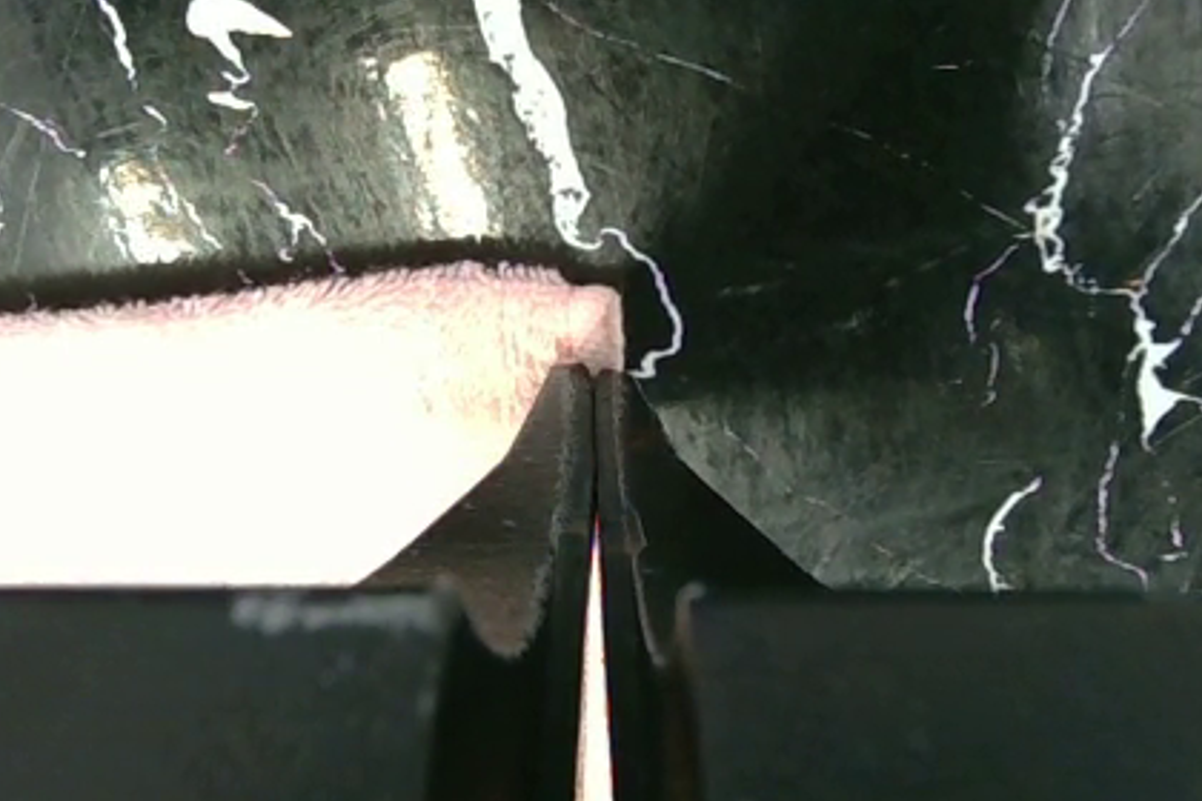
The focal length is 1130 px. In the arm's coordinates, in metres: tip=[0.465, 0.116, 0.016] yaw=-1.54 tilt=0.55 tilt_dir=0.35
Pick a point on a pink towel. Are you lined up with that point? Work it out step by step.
Pink towel: pixel (273, 433)
Going straight down, the gripper lands at: (600, 382)
Gap right in the image ≈ -0.045 m
Gap up in the image ≈ -0.009 m
Image right, in the arm's axes = (cos(yaw), sin(yaw)) = (cos(-1.54), sin(-1.54)) = (0.031, -1.000)
Image up, in the arm's axes = (-sin(yaw), cos(yaw)) = (1.000, 0.031)
Move = gap right · image right + gap up · image up = -0.045 · (0.031, -1.000) + (-0.009) · (1.000, 0.031) = (-0.010, 0.045) m
New position = tip + move = (0.465, 0.116) + (-0.010, 0.045) = (0.455, 0.161) m
Length of the move = √((-0.010)² + 0.045²) = 0.046 m
Lined up (within 0.02 m)? 0.046 ≥ 0.02, so no
